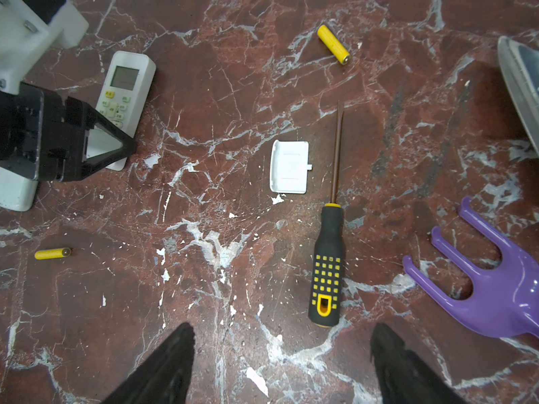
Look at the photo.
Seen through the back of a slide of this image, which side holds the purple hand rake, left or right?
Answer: left
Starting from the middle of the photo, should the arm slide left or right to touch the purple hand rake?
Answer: right
